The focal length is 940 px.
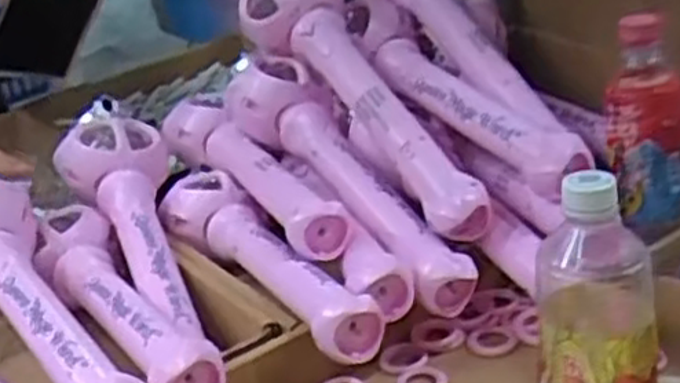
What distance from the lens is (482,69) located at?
0.82 meters

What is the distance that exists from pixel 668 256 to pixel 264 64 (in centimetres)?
40.6

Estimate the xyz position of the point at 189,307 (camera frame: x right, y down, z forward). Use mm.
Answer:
(-118, 91, 733)

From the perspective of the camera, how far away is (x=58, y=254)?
79.7 centimetres

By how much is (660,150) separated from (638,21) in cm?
10.3

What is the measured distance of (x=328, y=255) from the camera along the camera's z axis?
2.340 ft

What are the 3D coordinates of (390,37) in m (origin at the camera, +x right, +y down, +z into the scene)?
(0.047, -0.144, 0.889)

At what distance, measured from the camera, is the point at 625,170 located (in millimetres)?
753

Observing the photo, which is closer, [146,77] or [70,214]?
[70,214]

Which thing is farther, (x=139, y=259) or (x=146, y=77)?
(x=146, y=77)

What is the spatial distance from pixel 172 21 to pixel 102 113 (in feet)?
2.16

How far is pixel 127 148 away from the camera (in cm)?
85.2

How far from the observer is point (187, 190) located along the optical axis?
0.85m

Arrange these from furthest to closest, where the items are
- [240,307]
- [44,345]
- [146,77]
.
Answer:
1. [146,77]
2. [240,307]
3. [44,345]

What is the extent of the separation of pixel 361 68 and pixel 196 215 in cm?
19.9

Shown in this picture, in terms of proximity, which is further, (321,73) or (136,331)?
(321,73)

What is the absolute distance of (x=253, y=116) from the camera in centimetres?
86.3

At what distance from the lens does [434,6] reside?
877mm

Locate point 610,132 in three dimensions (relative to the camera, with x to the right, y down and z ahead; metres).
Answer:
(0.217, -0.047, 0.758)

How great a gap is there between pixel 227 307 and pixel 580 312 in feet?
0.91

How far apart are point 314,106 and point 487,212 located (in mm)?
213

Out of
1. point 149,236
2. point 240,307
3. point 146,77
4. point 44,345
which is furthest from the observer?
point 146,77

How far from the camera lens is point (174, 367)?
1.969ft
